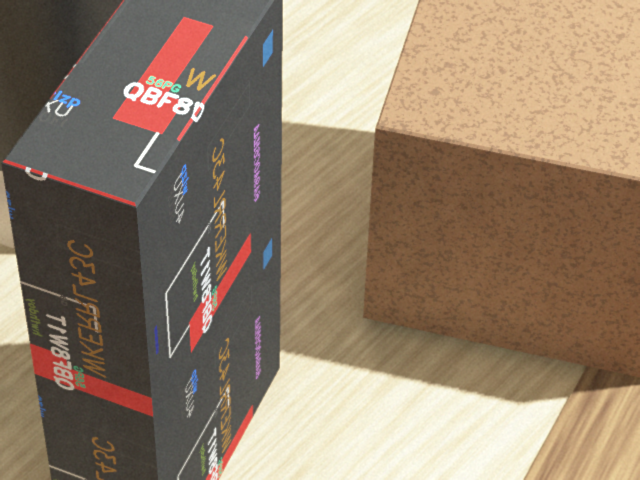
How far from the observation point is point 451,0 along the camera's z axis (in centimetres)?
59.7

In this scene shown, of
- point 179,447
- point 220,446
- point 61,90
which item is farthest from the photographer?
point 220,446

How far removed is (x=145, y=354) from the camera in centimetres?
47.8

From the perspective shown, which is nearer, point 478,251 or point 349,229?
point 478,251

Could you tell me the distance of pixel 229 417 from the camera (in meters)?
0.57

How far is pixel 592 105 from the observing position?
56.6cm

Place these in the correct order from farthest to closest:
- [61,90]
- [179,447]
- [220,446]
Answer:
[220,446], [179,447], [61,90]

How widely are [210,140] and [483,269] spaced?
0.496 ft

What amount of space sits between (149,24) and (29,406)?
177 millimetres

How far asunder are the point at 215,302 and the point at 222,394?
0.156ft

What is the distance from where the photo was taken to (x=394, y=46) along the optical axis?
28.49 inches

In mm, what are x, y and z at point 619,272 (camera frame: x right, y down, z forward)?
(95, 10, 578)

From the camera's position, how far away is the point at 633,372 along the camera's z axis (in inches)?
24.10

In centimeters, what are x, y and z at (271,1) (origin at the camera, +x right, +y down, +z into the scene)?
(-1.3, -6.4, 48.4)

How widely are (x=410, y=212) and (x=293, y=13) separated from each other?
7.04 inches

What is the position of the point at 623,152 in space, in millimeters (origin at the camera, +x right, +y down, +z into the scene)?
(92, -27, 552)

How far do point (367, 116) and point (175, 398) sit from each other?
21.5 cm

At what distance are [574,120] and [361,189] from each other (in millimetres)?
129

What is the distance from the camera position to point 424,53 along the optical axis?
1.902 ft

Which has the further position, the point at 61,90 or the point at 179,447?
the point at 179,447

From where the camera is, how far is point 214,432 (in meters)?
0.56

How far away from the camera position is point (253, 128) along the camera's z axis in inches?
19.80
